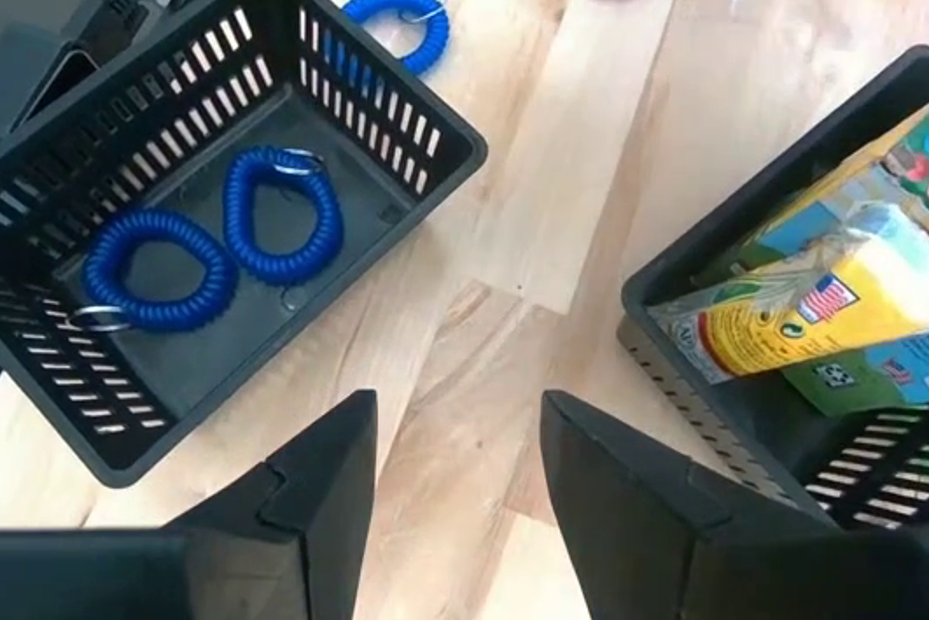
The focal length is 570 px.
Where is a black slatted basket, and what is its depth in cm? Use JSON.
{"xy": [69, 373], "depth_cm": 17.9}
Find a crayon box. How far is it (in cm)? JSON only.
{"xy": [840, 310], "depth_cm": 14.2}
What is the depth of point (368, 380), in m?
0.22
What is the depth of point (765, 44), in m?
0.27
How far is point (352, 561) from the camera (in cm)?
8.3
